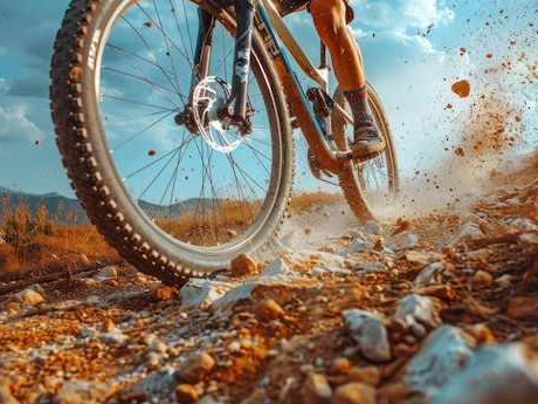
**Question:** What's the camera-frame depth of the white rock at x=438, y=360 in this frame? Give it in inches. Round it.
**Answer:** 27 inches.

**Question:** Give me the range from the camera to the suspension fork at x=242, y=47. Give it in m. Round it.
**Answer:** The depth is 1.49 metres.

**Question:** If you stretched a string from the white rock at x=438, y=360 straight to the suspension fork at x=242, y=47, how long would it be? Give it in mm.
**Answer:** approx 1073 millimetres

